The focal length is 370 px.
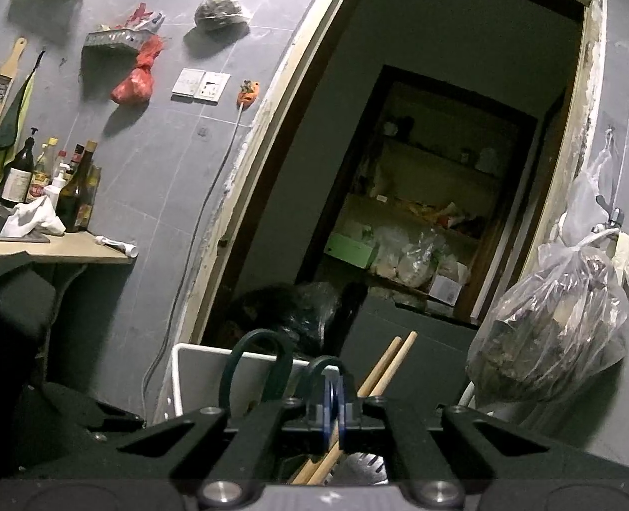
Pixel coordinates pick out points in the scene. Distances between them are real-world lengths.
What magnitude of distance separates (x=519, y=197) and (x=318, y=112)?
122.9 cm

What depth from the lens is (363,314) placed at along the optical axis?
3.867 feet

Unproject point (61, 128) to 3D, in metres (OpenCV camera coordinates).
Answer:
(-0.913, -0.487, 1.064)

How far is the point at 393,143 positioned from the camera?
211.0 cm

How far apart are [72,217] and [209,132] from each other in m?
0.492

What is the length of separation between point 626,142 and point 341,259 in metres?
1.570

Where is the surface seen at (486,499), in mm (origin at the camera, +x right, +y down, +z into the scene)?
(27, 38, 45)

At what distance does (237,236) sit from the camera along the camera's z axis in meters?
0.964

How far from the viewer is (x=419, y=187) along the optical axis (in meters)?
2.061

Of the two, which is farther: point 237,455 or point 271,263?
point 271,263

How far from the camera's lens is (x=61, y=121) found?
1.048 meters

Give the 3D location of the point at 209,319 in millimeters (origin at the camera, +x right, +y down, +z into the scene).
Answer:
(-291, 173, 989)

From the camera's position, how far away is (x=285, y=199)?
2074mm

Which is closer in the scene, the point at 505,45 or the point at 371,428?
the point at 371,428

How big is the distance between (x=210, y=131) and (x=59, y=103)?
2.171 feet

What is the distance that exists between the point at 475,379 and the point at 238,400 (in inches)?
15.90

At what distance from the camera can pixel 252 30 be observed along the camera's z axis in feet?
3.052

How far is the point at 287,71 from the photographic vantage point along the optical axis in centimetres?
89.9

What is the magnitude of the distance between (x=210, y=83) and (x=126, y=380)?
2.948 feet

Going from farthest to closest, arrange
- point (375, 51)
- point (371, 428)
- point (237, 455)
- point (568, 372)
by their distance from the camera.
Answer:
point (375, 51) → point (568, 372) → point (371, 428) → point (237, 455)

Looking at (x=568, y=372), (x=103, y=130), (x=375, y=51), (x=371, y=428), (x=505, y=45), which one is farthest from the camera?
(x=375, y=51)

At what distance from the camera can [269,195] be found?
40.73 inches

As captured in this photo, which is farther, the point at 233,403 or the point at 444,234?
the point at 444,234
